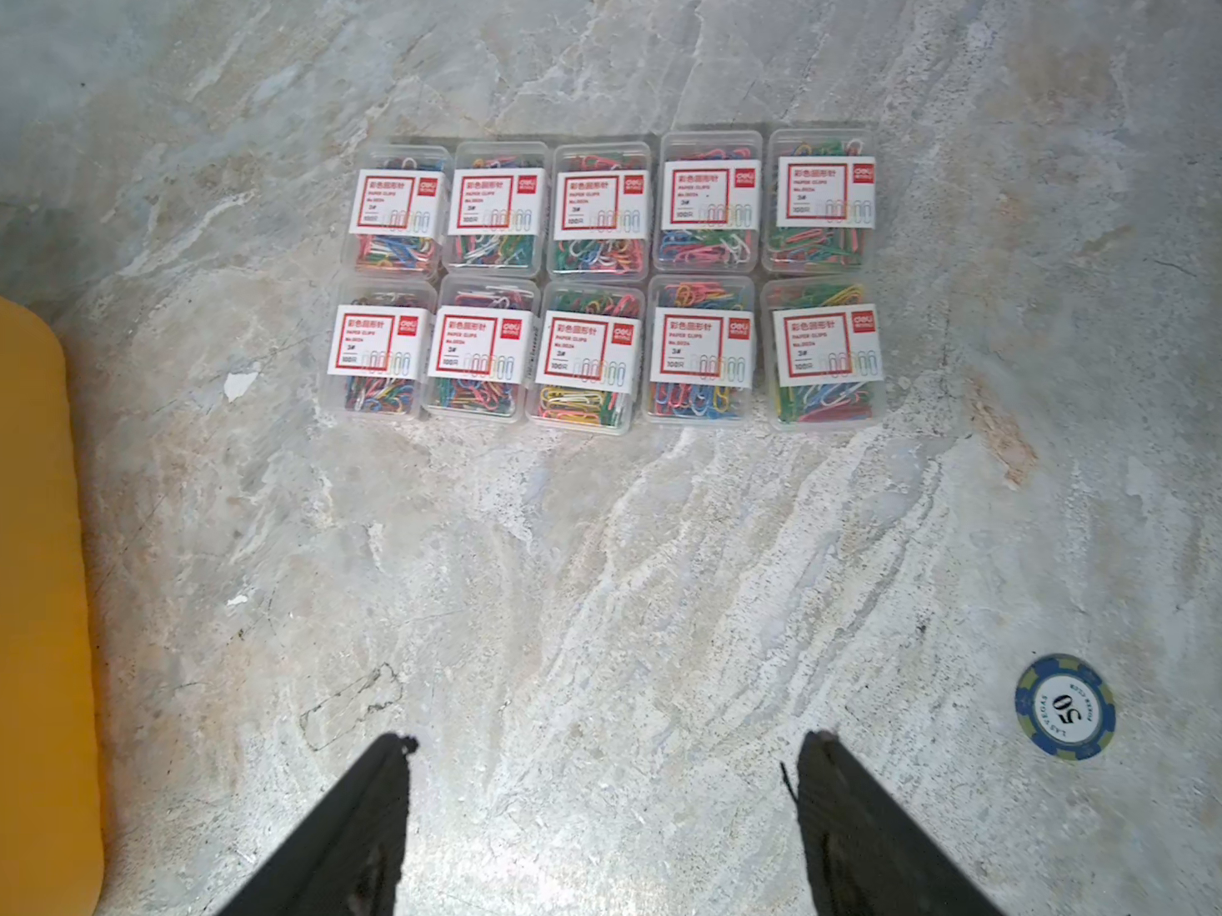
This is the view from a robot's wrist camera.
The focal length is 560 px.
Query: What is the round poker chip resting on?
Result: A grey, marble-patterned surface.
Query: From where this photo was taken, how far away is the blue chip at (x=1064, y=705) (inches)? No need to be exact.
Result: 10 inches
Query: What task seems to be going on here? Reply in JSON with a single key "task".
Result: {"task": "arranging small boxes into neat rows"}
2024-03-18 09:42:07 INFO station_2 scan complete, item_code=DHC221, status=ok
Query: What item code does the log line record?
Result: The log line records the item code DHC221.
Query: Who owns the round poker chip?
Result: Can't tell from the photo.
